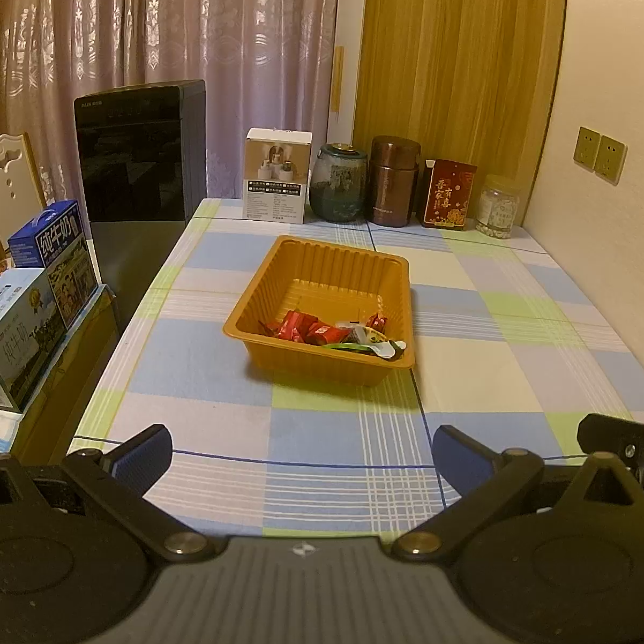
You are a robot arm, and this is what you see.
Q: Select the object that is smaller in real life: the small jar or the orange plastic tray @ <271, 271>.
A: The small jar.
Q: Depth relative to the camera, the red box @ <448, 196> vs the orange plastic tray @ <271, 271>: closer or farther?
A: Farther.
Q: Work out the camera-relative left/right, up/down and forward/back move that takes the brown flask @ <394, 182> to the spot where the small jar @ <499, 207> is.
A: 26cm to the right, 3cm down, 2cm forward.
